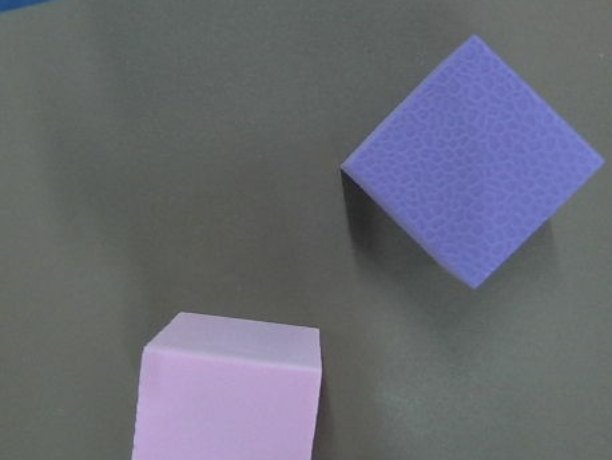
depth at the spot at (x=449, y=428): 28 cm.
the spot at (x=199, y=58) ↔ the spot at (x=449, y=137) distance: 12 cm.
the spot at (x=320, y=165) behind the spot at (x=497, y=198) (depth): 6 cm.
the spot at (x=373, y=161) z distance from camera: 21 cm.
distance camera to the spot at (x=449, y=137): 21 cm.
